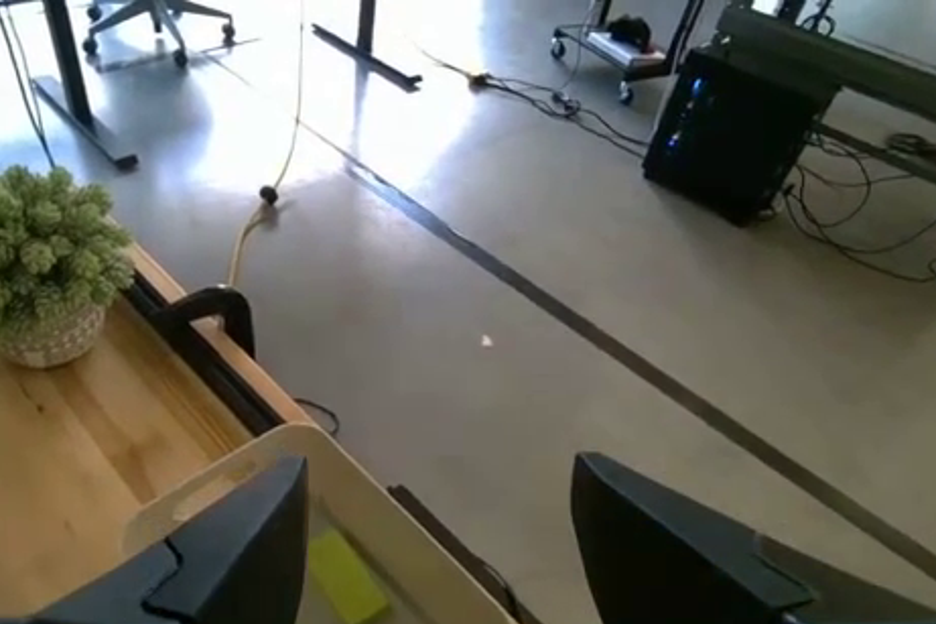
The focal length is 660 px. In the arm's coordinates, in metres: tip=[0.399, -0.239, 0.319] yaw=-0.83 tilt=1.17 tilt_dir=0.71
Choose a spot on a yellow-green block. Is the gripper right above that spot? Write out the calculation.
Yellow-green block: at (340, 570)
Spot straight below the gripper: below the image
Error right in the image ≈ -0.015 m
Error up in the image ≈ 0.154 m
Image right, in the arm's axes = (cos(yaw), sin(yaw)) = (cos(-0.83), sin(-0.83)) = (0.675, -0.738)
Image up, in the arm's axes = (-sin(yaw), cos(yaw)) = (0.738, 0.675)
Move = error right × image right + error up × image up = -0.015 × (0.675, -0.738) + 0.154 × (0.738, 0.675) = (0.104, 0.115) m
Goal = tip + move = (0.399, -0.239) + (0.104, 0.115) = (0.503, -0.124) m
Length of the move = √(0.104² + 0.115²) = 0.155 m
Lined up (within 0.02 m)? 0.155 ≥ 0.02, so no
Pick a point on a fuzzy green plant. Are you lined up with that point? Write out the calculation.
Fuzzy green plant: at (23, 263)
Spot straight below the gripper: below the image
Error right in the image ≈ -0.250 m
Error up in the image ≈ 0.312 m
Image right, in the arm's axes = (cos(yaw), sin(yaw)) = (cos(-0.83), sin(-0.83)) = (0.675, -0.738)
Image up, in the arm's axes = (-sin(yaw), cos(yaw)) = (0.738, 0.675)
Move = error right × image right + error up × image up = -0.250 × (0.675, -0.738) + 0.312 × (0.738, 0.675) = (0.062, 0.395) m
Goal = tip + move = (0.399, -0.239) + (0.062, 0.395) = (0.461, 0.156) m
Length of the move = √(0.062² + 0.395²) = 0.400 m
Lined up (within 0.02 m)? 0.400 ≥ 0.02, so no
